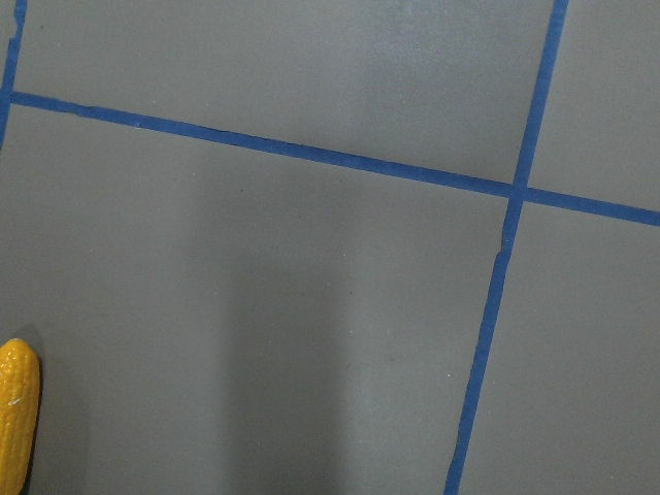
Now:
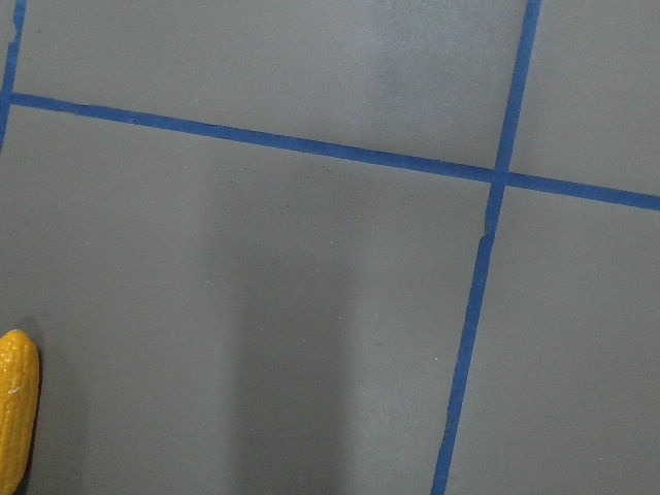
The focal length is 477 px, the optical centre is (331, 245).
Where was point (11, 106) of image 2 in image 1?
[12, 106]
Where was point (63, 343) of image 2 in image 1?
[64, 352]
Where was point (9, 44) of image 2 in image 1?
[10, 40]
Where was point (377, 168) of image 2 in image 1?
[393, 180]
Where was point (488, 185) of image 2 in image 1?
[505, 200]
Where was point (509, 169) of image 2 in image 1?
[528, 185]
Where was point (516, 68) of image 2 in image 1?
[537, 81]
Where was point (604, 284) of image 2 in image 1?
[621, 303]
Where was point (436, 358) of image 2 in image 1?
[448, 375]
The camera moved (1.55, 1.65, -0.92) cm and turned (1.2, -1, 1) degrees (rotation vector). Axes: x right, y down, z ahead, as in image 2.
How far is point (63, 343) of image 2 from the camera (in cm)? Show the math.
Same point in image 1: (64, 352)
Lens distortion: small
Corrected for the turn = (64, 352) rotated by (-1.2, 1, -1) degrees = (76, 366)
Shift in y = 366 - 343 = 23 px
Pixels from centre = 366 - 245 = 121 px
Depth = (focal length · move down - pixels from centre · move ahead) / shift = (477 · 1.65 - 121 · (-0.92)) / 23 = (787.05 - (-111.32)) / 23 = 898.37 / 23 = 39.1 cm
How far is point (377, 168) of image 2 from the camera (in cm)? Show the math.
Same point in image 1: (393, 180)
Lens distortion: small
Corrected for the turn = (393, 180) rotated by (-1.2, 1, -1) degrees = (400, 189)
Shift in x = 400 - 377 = 23 px
Pixels from centre = 400 - 331 = 69 px
Depth = (focal length · move right - pixels from centre · move ahead) / shift = (477 · 1.55 - 69 · (-0.92)) / 23 = (739.35 - (-63.48)) / 23 = 802.83 / 23 = 34.9 cm
